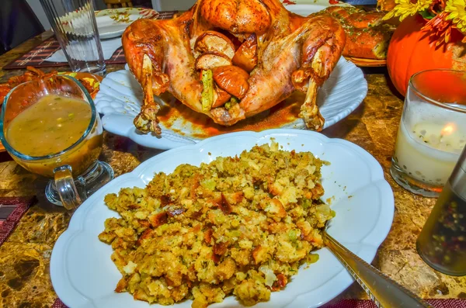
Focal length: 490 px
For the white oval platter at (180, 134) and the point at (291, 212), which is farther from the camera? the white oval platter at (180, 134)
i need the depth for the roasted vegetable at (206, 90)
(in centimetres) 65.3 cm
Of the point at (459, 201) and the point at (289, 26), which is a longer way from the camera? the point at (289, 26)
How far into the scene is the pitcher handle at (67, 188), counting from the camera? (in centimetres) 52.8 cm
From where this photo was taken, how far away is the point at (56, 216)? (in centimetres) 59.7 cm
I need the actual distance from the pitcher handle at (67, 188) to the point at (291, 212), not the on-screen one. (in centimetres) 24.3 cm
